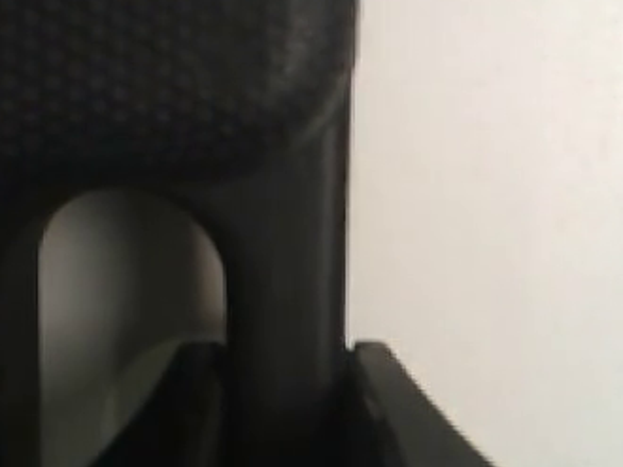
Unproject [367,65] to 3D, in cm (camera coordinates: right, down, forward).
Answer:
(0.8, -2.4, 13.0)

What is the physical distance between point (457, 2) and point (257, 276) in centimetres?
5.6

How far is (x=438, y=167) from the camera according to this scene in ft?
0.437

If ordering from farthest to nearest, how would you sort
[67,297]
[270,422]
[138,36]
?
[67,297] > [270,422] > [138,36]

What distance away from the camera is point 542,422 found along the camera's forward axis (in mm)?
142

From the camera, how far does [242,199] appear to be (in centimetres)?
9.3

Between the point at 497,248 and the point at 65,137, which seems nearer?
the point at 65,137

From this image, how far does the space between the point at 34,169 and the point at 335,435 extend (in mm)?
39

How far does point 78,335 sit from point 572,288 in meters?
0.072

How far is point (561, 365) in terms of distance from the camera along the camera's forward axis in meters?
0.141

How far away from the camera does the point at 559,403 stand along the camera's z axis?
142 millimetres

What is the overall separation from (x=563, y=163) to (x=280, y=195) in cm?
5.7

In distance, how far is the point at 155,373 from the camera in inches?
5.26

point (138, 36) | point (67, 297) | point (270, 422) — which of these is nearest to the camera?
point (138, 36)

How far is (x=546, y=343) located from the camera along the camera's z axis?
140 millimetres

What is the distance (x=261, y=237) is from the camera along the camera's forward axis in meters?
0.094

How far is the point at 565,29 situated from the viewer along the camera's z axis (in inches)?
5.18

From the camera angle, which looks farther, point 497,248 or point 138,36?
point 497,248

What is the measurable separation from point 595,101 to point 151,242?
2.60 inches

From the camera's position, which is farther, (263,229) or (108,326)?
(108,326)

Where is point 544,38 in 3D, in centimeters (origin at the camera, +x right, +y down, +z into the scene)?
(3.3, -2.7, 13.2)

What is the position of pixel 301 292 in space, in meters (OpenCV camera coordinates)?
(-0.001, 0.006, 0.096)

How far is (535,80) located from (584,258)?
2.7 centimetres
